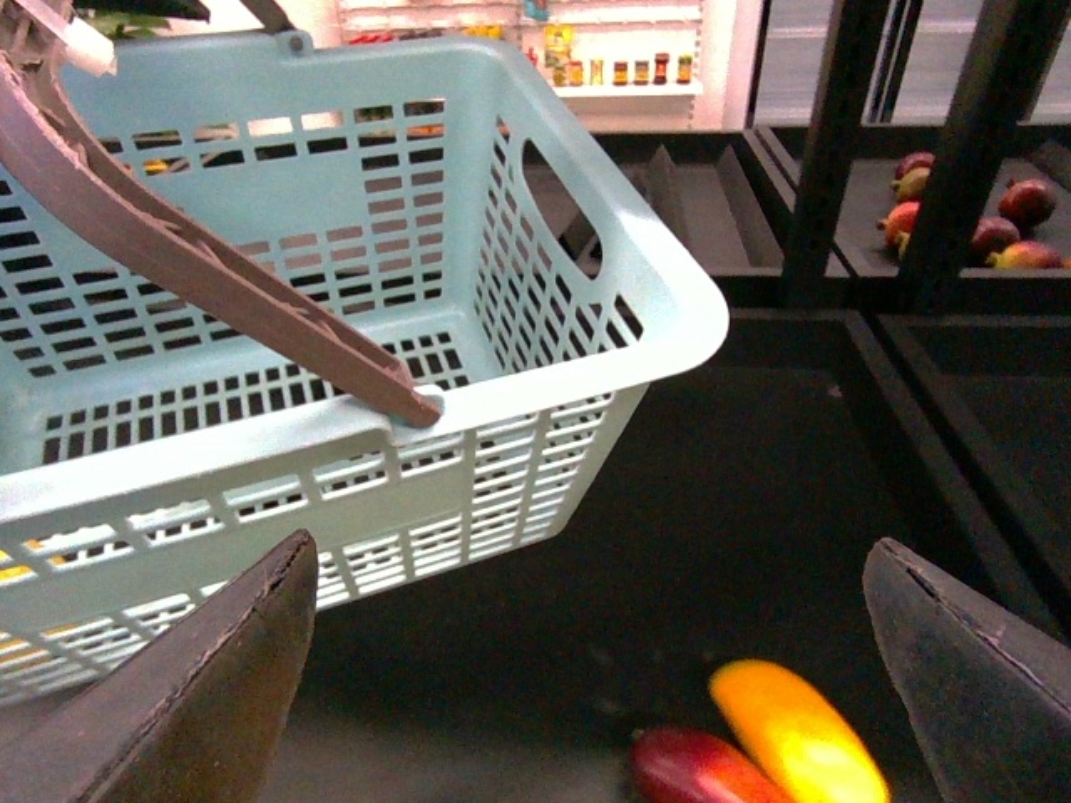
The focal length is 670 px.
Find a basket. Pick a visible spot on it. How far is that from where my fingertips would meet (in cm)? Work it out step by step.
Where the fingertips would meet: at (588, 559), depth ≈ 10.0 cm
Basket: at (169, 447), depth ≈ 18.3 cm
Ahead = object depth − fingertip depth = 18.3 − 10.0 = 8.3 cm
Right of the fingertips ≈ -10.9 cm
Down from the fingertips ≈ -1.2 cm
Total distance = √(ahead² + right² + down²) = √(8.3² + (-10.9)² + (-1.2)²) = 13.8 cm
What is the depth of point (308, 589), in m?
0.096
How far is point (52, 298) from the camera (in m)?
0.390
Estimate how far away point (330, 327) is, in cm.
17.3
